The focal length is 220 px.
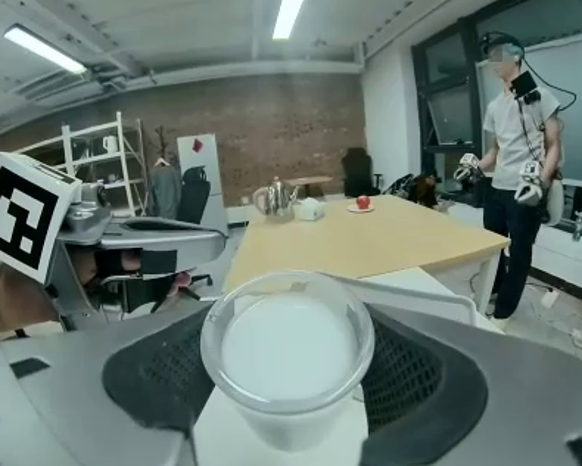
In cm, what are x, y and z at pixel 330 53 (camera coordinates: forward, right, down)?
(290.9, 67.4, -292.4)

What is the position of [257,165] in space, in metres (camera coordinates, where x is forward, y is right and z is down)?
(3.456, -0.555, -1.078)

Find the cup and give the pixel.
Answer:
[288,348]

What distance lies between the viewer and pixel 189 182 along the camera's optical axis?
1810 mm

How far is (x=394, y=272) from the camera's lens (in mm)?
582

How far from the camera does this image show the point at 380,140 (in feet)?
10.43

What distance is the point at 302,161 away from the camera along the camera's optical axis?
3.56 metres

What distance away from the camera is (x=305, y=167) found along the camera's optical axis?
359.9 cm

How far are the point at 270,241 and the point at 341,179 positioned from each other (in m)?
3.16

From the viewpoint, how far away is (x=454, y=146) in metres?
2.19

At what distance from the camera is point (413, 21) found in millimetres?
1674

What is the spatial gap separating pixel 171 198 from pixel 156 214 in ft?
1.46

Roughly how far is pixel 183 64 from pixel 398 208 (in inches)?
148.71

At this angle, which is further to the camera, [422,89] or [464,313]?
[422,89]

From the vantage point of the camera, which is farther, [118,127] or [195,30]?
[118,127]

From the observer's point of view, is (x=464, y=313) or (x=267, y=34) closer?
(x=464, y=313)

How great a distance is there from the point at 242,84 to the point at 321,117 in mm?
1415

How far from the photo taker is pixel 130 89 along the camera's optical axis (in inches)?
97.61
